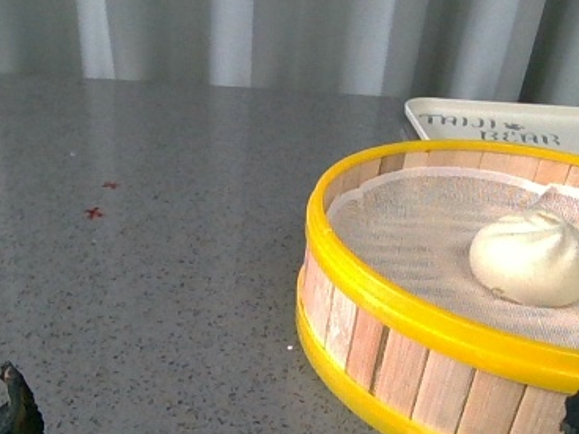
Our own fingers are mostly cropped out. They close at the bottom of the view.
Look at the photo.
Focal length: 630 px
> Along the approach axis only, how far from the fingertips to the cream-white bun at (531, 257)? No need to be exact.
18 cm
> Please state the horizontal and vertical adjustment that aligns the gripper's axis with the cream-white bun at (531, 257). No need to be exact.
Right by 13 cm / down by 7 cm
